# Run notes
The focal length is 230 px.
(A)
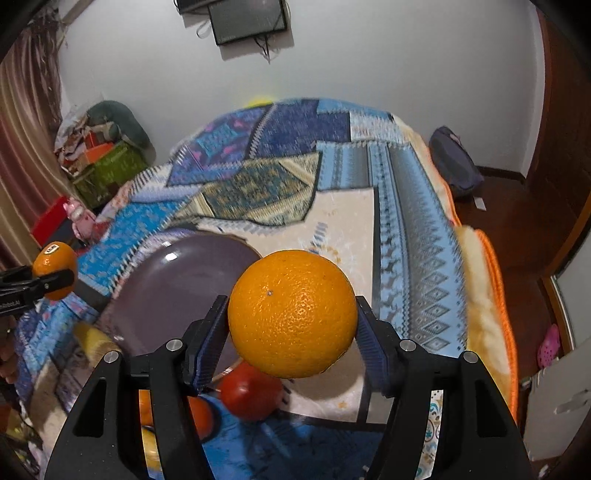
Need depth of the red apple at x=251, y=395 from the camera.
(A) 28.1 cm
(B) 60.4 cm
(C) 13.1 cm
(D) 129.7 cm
C
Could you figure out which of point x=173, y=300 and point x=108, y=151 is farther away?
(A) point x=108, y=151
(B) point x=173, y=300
A
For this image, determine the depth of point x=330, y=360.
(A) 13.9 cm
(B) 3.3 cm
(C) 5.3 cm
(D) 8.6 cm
D
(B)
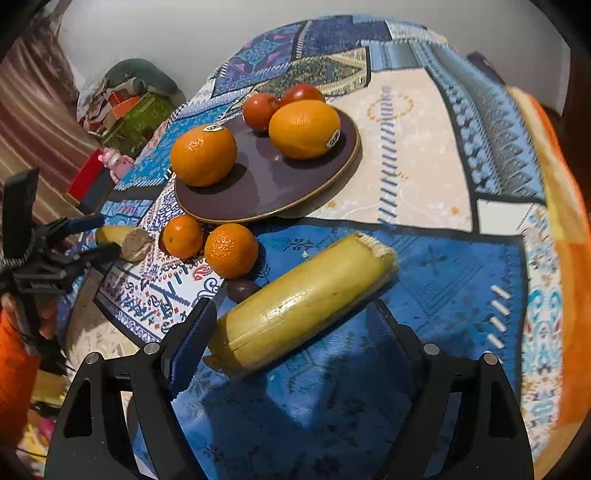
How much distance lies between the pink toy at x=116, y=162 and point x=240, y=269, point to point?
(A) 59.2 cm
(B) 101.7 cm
B
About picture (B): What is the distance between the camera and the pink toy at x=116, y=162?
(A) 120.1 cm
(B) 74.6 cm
B
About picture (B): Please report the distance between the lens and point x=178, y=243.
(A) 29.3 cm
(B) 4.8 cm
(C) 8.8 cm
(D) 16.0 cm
D
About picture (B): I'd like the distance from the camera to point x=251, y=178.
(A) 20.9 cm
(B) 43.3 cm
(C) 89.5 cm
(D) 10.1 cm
A
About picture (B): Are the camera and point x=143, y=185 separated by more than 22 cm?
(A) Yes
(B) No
A
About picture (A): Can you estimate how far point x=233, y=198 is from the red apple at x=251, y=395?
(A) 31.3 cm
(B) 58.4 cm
A
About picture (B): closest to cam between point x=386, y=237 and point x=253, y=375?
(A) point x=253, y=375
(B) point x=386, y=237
A
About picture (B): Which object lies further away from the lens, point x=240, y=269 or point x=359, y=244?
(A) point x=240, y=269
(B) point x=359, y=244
A
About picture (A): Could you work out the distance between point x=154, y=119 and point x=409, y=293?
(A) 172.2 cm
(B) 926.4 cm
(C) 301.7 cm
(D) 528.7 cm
A
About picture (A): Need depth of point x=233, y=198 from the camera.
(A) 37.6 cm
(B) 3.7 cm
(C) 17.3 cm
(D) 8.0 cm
A
